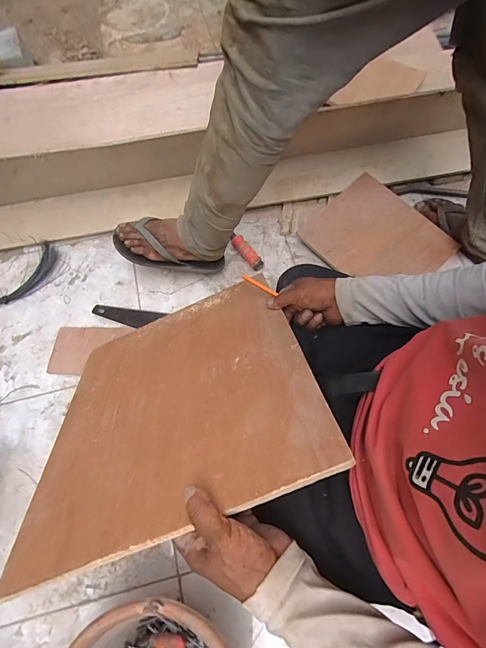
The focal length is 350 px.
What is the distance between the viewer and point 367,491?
1.162ft

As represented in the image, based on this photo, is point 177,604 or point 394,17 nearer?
point 394,17

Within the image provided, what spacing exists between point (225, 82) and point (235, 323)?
13.60 inches

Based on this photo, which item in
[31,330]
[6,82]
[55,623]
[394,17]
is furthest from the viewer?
[6,82]

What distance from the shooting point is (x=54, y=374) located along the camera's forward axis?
0.781 m

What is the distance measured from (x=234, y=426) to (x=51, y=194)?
0.799 metres

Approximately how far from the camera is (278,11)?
36.9 cm

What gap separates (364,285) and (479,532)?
1.115 ft

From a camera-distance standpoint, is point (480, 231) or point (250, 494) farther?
point (480, 231)

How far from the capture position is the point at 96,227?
946 millimetres

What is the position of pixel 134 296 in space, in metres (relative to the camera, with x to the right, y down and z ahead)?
(-0.266, -0.066, 0.851)

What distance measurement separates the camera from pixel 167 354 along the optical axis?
1.974 feet

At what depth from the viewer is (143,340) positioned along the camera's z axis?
68.4cm

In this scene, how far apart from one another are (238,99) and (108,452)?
0.502 meters

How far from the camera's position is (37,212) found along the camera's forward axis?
89.1 centimetres

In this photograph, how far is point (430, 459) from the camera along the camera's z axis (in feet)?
0.899

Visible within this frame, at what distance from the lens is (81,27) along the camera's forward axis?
1318 millimetres

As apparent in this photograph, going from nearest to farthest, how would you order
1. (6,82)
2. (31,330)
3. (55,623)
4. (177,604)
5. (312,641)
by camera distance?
1. (312,641)
2. (177,604)
3. (55,623)
4. (31,330)
5. (6,82)

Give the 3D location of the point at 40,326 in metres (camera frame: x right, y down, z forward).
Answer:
(-0.483, 0.007, 0.831)

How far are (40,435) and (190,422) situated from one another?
0.464 metres

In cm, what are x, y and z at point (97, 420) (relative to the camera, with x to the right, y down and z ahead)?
(-22.5, 15.0, 54.0)

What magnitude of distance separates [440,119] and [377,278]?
62.2 centimetres

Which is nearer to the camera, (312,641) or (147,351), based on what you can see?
(312,641)
